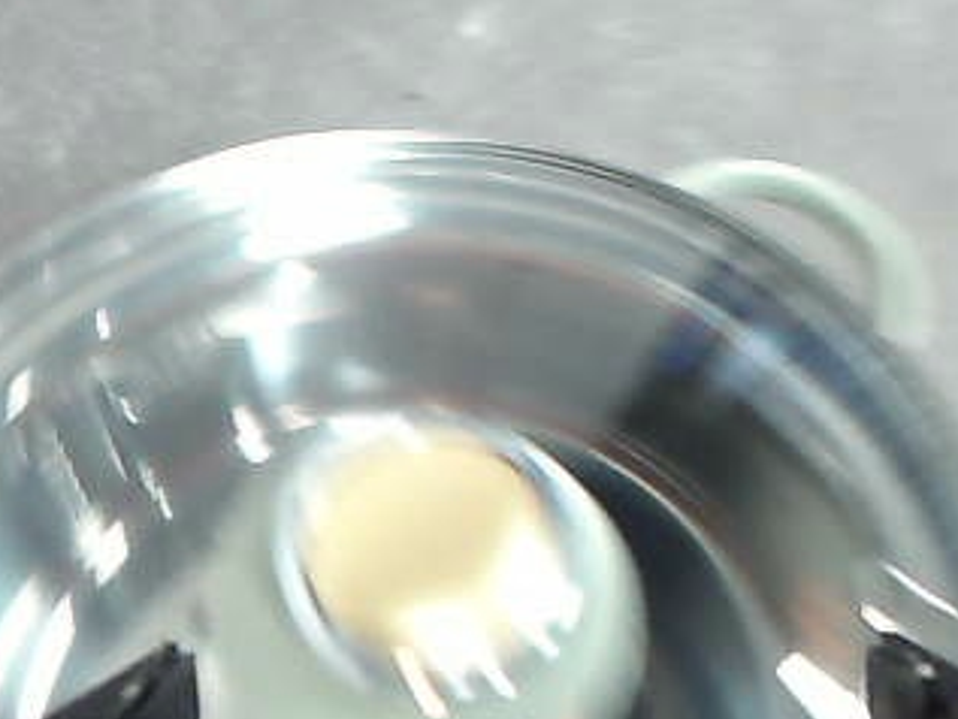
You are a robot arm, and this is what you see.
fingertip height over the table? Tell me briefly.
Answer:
The tips are 26.5 centimetres up.
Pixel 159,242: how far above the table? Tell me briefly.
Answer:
Its height is 13.8 centimetres.
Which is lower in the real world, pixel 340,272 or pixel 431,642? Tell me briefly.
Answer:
Pixel 340,272 is lower.
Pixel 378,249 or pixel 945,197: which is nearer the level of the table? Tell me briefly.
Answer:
It's pixel 945,197.
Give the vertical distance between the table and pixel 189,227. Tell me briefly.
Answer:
It's 13.8 centimetres up.
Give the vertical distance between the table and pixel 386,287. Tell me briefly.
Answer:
Its height is 11.9 centimetres.
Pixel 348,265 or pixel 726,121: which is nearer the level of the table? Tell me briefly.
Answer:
It's pixel 726,121.
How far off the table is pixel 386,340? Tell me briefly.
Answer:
It's 10.8 centimetres up.
